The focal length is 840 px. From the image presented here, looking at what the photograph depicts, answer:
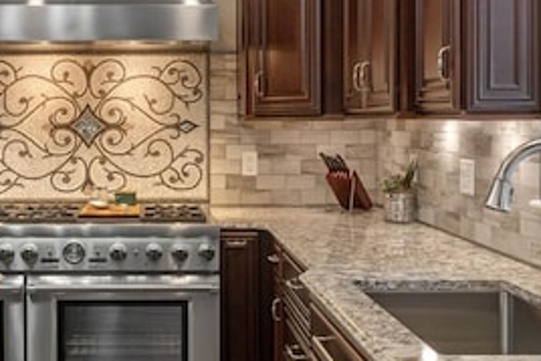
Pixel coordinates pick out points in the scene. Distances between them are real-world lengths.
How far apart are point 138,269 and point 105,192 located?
763 millimetres

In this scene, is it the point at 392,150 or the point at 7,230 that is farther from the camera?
the point at 392,150

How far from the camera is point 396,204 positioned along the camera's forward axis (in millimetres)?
3696

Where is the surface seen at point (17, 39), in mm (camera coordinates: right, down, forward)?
(-1076, -600, 3466)

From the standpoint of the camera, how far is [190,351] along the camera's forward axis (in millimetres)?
3646

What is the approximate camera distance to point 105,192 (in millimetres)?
4211

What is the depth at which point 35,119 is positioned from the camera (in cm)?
412

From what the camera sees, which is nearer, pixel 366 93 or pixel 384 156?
pixel 366 93

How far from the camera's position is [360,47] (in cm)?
337

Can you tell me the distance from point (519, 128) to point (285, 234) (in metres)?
1.00

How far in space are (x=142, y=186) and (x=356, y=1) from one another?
4.90 feet

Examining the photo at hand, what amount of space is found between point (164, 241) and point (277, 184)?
36.1 inches

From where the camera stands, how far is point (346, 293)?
221 centimetres

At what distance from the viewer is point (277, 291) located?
3533 millimetres

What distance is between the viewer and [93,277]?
355cm

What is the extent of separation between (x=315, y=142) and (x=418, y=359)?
276 cm

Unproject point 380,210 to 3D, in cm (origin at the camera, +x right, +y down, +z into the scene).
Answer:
(51, 14, 417)

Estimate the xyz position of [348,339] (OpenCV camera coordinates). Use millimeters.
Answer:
(167, 352, 1950)

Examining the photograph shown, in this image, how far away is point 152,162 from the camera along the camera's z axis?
13.9ft

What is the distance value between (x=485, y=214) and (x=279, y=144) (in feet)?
4.81

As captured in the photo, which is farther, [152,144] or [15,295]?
[152,144]
